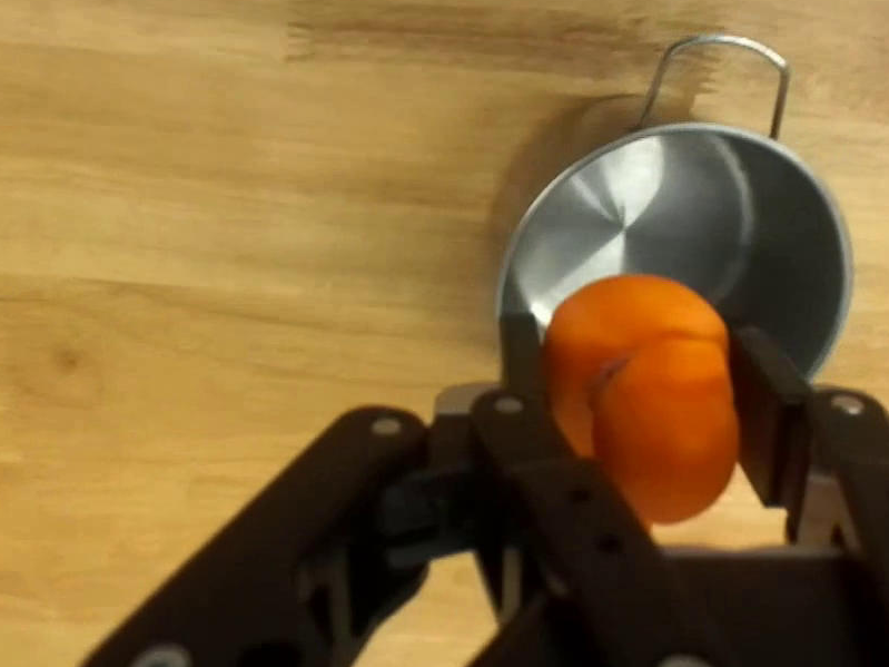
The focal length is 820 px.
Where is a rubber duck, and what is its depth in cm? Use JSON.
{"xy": [654, 405], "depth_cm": 14.2}
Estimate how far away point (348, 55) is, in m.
0.26
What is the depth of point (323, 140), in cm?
26.7
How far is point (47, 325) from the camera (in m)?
0.29
